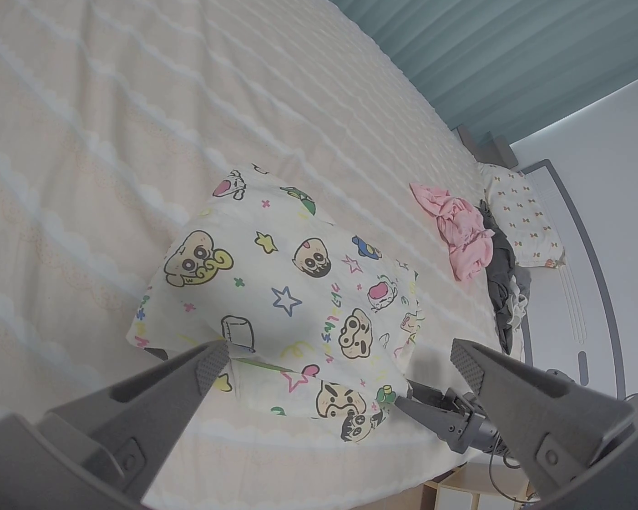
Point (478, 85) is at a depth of 1038 mm.
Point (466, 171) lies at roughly 945 mm from the camera.
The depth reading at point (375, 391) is 227 mm.
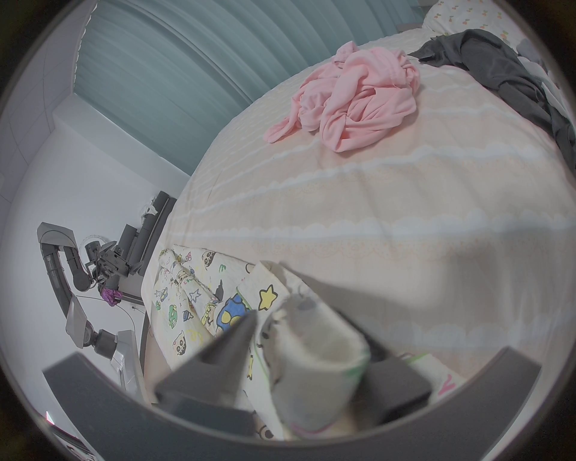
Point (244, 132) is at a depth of 570 mm.
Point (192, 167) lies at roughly 1959 mm from the camera.
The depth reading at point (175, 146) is 1607 mm.
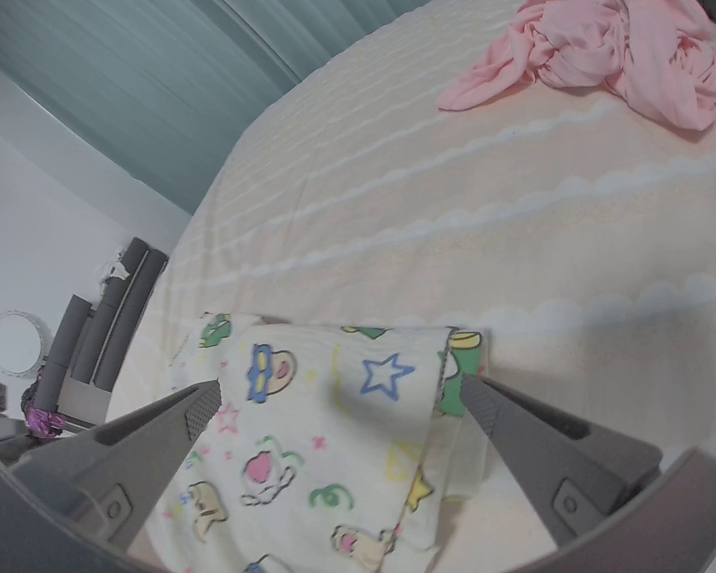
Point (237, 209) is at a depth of 487 mm.
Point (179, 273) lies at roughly 555 mm from the camera.
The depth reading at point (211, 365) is 211 mm.
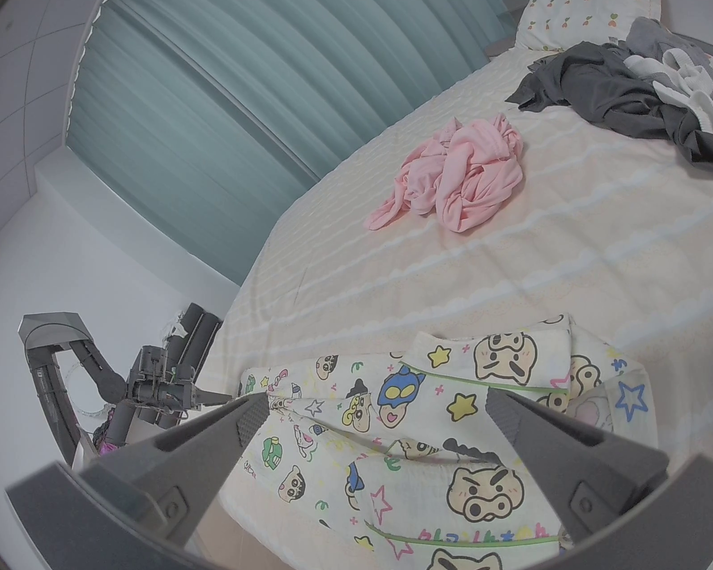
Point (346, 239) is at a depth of 536 mm.
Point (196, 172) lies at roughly 1498 mm from the camera.
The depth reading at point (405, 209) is 415 mm.
